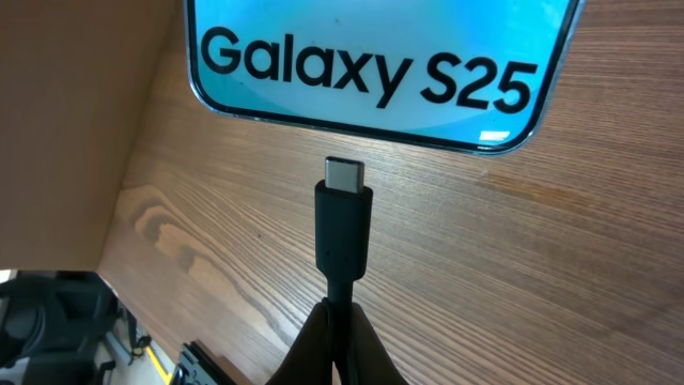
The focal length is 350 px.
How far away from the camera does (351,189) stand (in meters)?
0.085

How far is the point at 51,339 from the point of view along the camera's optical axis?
1578mm

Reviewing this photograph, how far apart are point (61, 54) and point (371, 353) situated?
793 millimetres

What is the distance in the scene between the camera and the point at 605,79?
0.933 feet

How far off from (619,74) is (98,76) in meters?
0.803

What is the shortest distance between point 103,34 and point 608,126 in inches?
31.58

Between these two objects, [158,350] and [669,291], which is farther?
[158,350]

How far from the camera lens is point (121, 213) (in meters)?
0.742

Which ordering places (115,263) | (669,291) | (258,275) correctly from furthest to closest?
(115,263) > (258,275) > (669,291)

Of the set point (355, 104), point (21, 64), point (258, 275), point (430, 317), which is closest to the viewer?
point (355, 104)

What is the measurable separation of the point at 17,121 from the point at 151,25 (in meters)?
0.302

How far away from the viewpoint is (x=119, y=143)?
72.9 centimetres

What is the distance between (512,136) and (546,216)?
0.900 feet

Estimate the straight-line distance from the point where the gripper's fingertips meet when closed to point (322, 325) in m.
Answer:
0.020

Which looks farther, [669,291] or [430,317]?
[430,317]

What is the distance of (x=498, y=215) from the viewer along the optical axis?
1.032ft

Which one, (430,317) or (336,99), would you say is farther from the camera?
(430,317)

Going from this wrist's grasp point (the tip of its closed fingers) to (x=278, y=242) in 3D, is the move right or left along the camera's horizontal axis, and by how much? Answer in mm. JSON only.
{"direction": "left", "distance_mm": 80}

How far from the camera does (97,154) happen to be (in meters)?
0.705

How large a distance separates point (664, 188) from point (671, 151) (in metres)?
0.028

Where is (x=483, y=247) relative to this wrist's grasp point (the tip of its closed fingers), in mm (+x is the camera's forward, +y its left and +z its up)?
(223, -134, -17)

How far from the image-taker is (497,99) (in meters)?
0.060

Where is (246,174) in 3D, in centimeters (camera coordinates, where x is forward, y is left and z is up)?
(52.4, 13.9, 2.5)

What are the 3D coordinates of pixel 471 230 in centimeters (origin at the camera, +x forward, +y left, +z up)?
(32.6, -12.6, -3.7)

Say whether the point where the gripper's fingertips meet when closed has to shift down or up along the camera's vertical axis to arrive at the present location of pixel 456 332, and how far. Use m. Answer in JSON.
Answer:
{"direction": "down", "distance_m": 0.095}

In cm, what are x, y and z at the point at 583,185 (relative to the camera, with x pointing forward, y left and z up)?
(28.2, -20.1, 0.5)

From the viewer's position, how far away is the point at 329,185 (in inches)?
3.38
